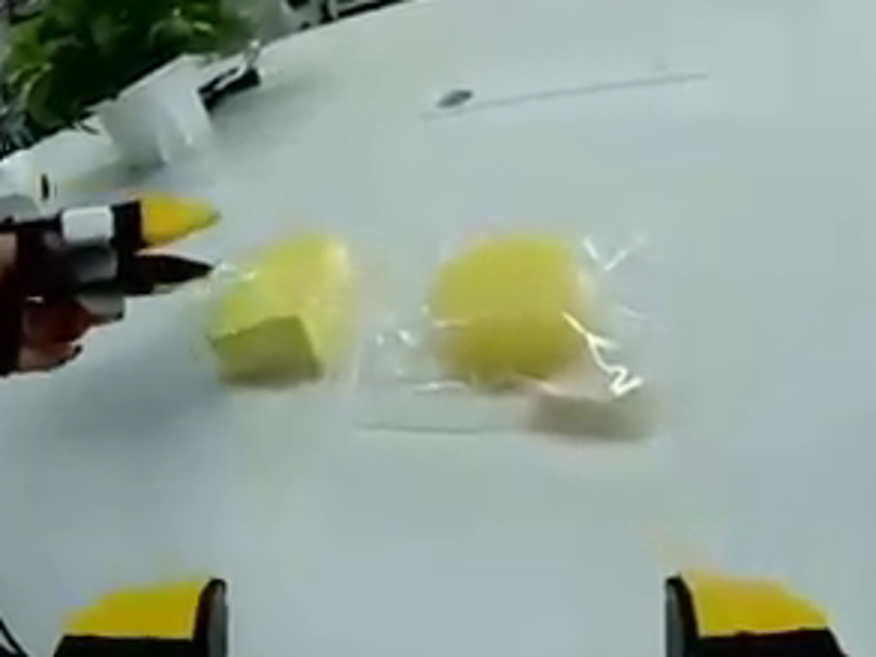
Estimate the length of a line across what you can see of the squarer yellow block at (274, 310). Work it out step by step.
True size ≈ 9.2 cm
Edge pixels: (211, 310), (355, 310)
Size in the image = 355 − 211 = 144 px
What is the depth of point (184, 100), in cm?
80.5
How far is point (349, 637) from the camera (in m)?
0.234
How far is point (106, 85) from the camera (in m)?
0.720
